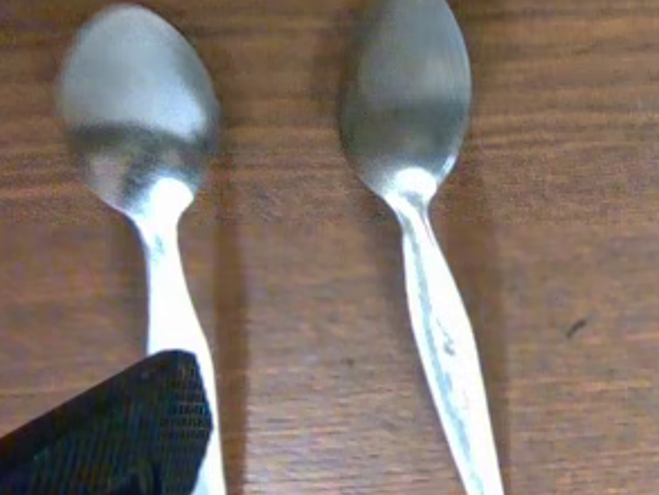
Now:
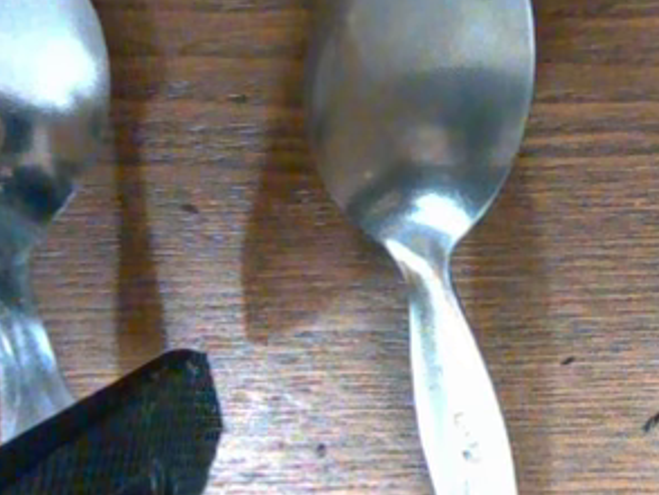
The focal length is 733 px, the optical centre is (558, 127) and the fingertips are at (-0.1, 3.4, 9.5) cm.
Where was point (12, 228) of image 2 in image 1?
[162, 203]
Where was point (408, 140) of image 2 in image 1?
[400, 138]
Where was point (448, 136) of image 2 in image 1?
[425, 134]
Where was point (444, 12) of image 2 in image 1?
[420, 62]
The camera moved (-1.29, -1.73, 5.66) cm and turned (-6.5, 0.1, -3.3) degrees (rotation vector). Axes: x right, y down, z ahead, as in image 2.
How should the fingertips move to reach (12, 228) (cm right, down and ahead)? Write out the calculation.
Match in image 1: (162, 203)
Lens distortion: small
Corrected for the turn = (162, 203) rotated by (6.5, -0.1, 3.3) degrees = (160, 97)
Shift in x = 160 - 12 = 148 px
Pixels from centre = 160 - 558 = -398 px
Depth = (focal length * move right - pixels from centre * move ahead) / shift = (733 * (-1.29) - (-398) * 5.66) / 148 = (-945.57 - (-2252.68)) / 148 = 1307.11 / 148 = 8.8 cm
Right of the camera = (x - centre x) * depth / focal length = (12 - 558) * 8.8 / 733 = -6.6 cm
Down from the camera = (y - centre y) * depth / focal length = (228 - 127) * 8.8 / 733 = 1.2 cm
Offset = (right, down, depth) - fingertips = (-6.6, 1.2, 8.8) - (-0.1, 3.4, 9.5) = (-6.5, -2.2, -0.7) cm
Is that point where the fingertips would close? no
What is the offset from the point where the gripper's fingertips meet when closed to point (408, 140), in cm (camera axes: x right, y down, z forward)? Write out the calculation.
Match in image 1: (400, 138)
Lens distortion: small
Corrected for the turn = (400, 138) rotated by (6.5, -0.1, 3.3) degrees = (400, 45)
Shift in y = 45 - 140 = -95 px
Pixels from centre = 45 - 127 = -82 px
Depth = (focal length * move down - pixels from centre * move ahead) / shift = (733 * (-1.73) - (-82) * 5.66) / (-95) = (-1268.09 - (-464.12)) / (-95) = -803.97 / (-95) = 8.5 cm
Right of the camera = (x - centre x) * depth / focal length = (408 - 558) * 8.5 / 733 = -1.7 cm
Down from the camera = (y - centre y) * depth / focal length = (140 - 127) * 8.5 / 733 = 0.2 cm
Offset = (right, down, depth) - fingertips = (-1.7, 0.2, 8.5) - (-0.1, 3.4, 9.5) = (-1.6, -3.2, -1.0) cm
Is that point where the fingertips would close? no
